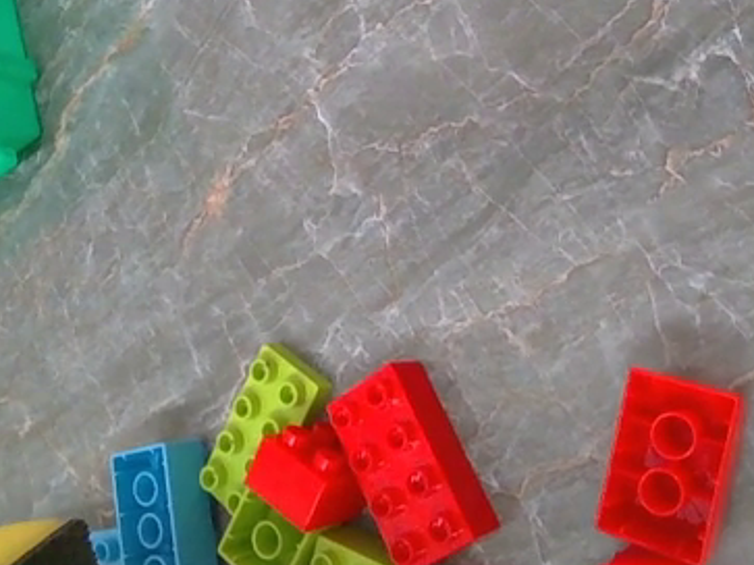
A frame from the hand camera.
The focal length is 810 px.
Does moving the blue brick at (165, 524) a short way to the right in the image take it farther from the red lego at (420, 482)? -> no
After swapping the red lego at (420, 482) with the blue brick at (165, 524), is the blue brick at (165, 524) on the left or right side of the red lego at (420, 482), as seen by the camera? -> right
